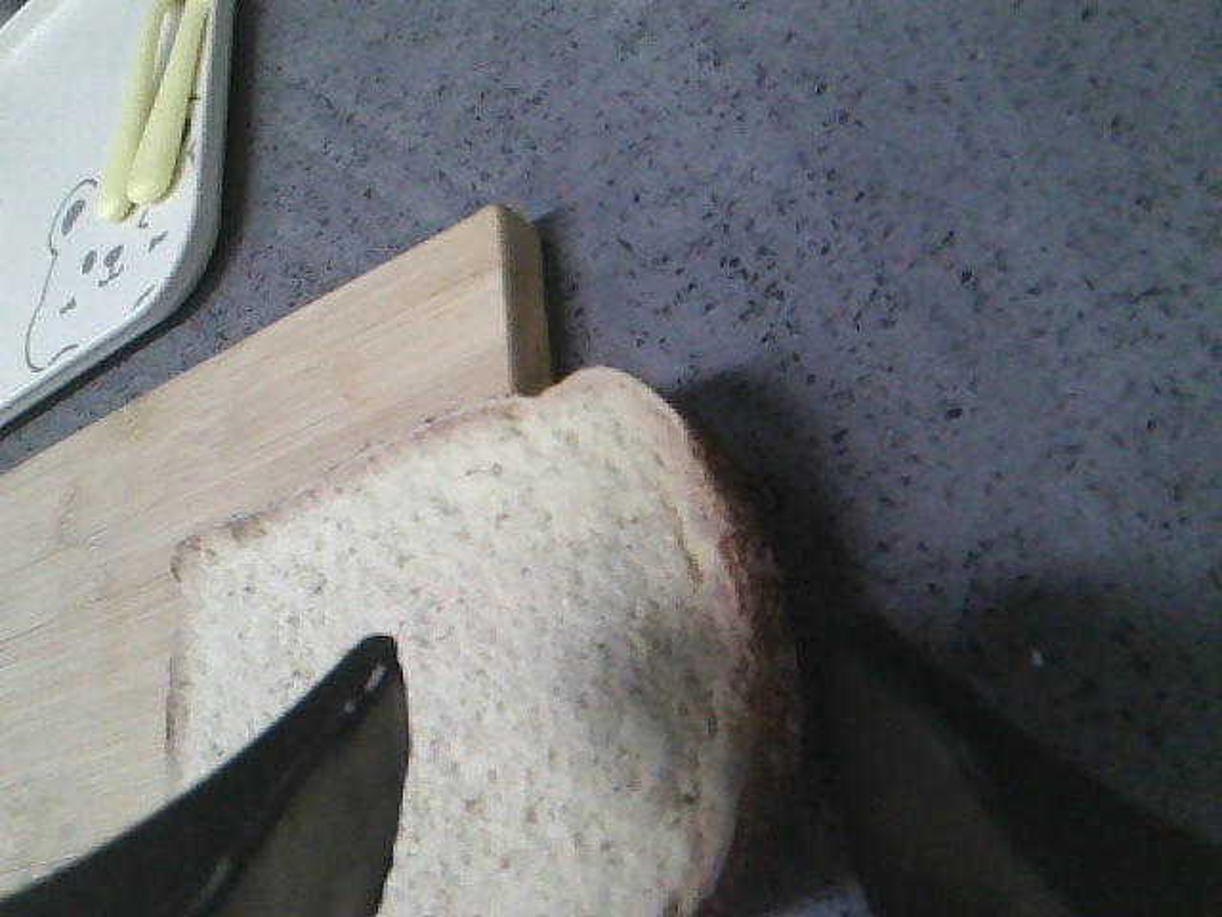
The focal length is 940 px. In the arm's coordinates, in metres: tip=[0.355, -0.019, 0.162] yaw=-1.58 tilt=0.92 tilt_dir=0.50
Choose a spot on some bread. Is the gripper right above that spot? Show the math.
Bread: pixel (548, 549)
Where the gripper would land: (730, 716)
Error right in the image: about -0.032 m
Error up in the image: about 0.031 m
Image right, in the arm's axes = (cos(yaw), sin(yaw)) = (cos(-1.58), sin(-1.58)) = (-0.009, -1.000)
Image up, in the arm's axes = (-sin(yaw), cos(yaw)) = (1.000, -0.009)
Move = error right * image right + error up * image up = -0.032 * (-0.009, -1.000) + 0.031 * (1.000, -0.009) = (0.031, 0.032) m
Goal = tip + move = (0.355, -0.019) + (0.031, 0.032) = (0.386, 0.013) m
Distance to move = sqrt(0.031^2 + 0.032^2) = 0.045 m
Lined up (within 0.02 m)? 0.045 >= 0.02, so no
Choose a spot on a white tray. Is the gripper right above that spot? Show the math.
White tray: pixel (86, 285)
Where the gripper would land: (730, 716)
Error right in the image: about -0.277 m
Error up in the image: about 0.187 m
Image right, in the arm's axes = (cos(yaw), sin(yaw)) = (cos(-1.58), sin(-1.58)) = (-0.009, -1.000)
Image up, in the arm's axes = (-sin(yaw), cos(yaw)) = (1.000, -0.009)
Move = error right * image right + error up * image up = -0.277 * (-0.009, -1.000) + 0.187 * (1.000, -0.009) = (0.189, 0.275) m
Goal = tip + move = (0.355, -0.019) + (0.189, 0.275) = (0.544, 0.256) m
Distance to move = sqrt(0.189^2 + 0.275^2) = 0.334 m
Lined up (within 0.02 m)? 0.334 >= 0.02, so no
